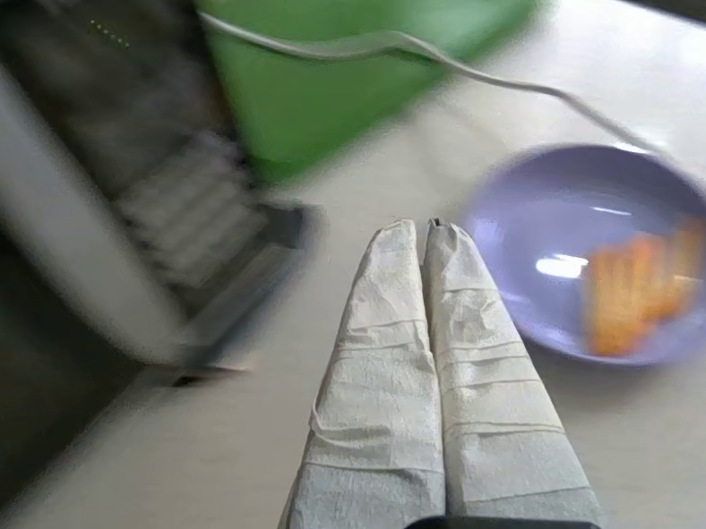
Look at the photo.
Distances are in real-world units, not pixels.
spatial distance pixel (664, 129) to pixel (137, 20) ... 47 centimeters
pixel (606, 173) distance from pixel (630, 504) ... 27 centimeters
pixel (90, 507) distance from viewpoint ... 38 centimeters
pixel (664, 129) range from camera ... 52 centimeters
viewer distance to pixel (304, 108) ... 57 centimeters
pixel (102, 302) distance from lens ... 27 centimeters
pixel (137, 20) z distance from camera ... 24 centimeters
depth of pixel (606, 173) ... 48 centimeters
